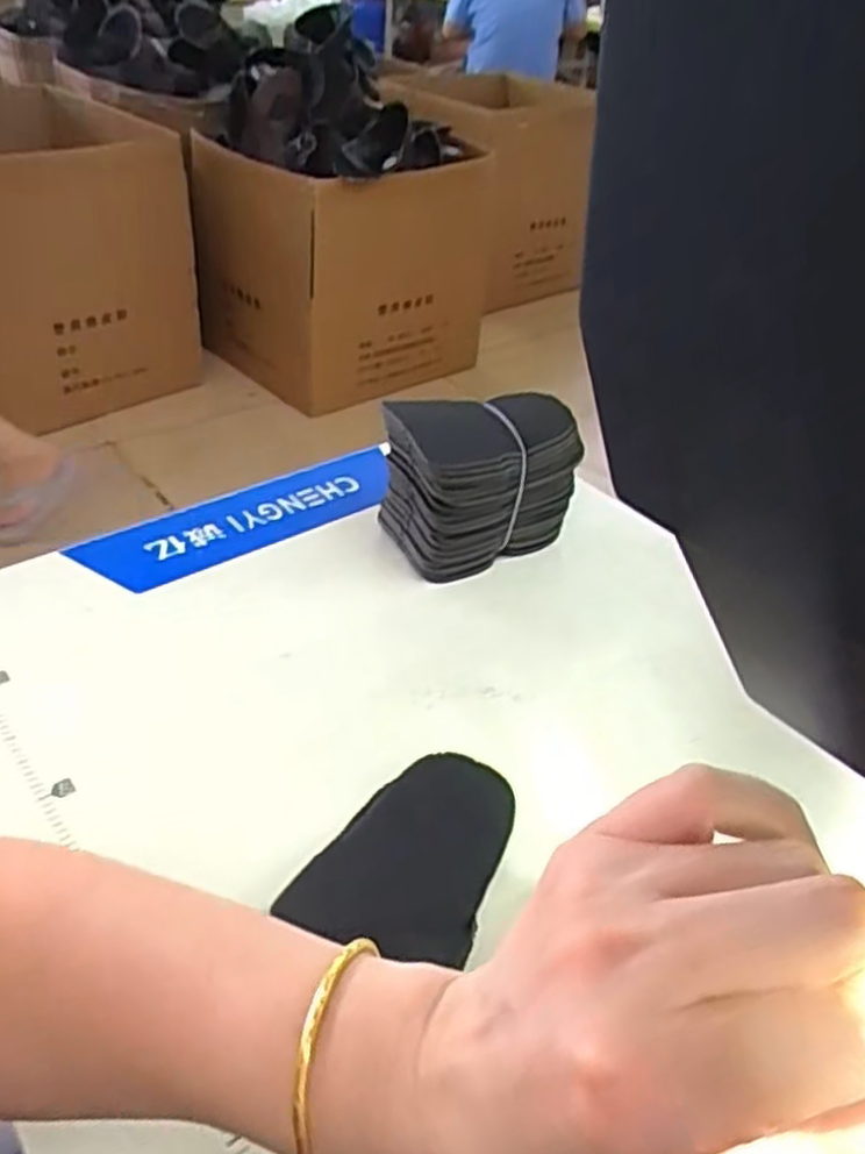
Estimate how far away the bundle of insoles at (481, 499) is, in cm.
62.1
